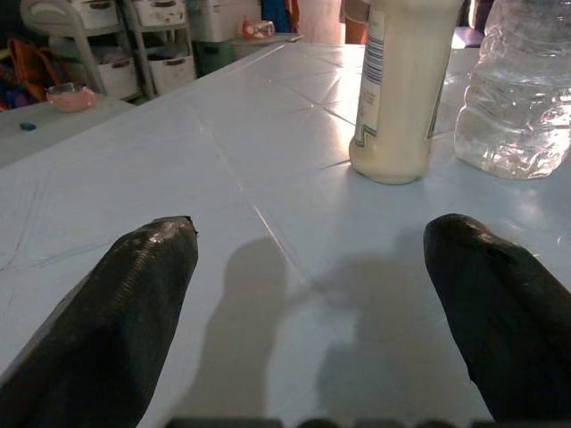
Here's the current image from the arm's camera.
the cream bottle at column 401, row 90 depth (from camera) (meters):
0.183
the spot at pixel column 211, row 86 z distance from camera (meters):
0.438
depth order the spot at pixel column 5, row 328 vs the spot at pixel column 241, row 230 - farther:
spot at pixel column 241, row 230
